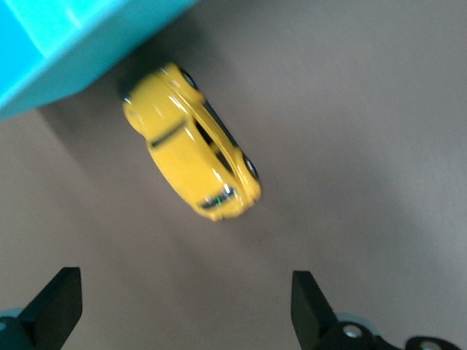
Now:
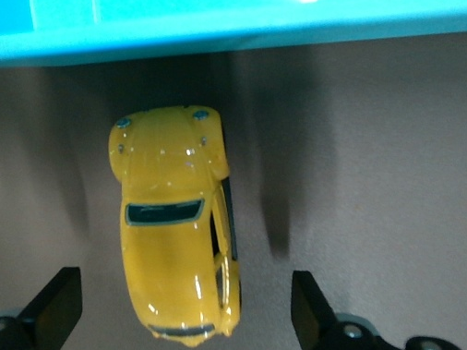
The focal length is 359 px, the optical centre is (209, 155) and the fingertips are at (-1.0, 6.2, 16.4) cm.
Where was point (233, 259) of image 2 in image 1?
[230, 147]
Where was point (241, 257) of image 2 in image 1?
[241, 145]
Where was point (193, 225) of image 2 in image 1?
[186, 132]
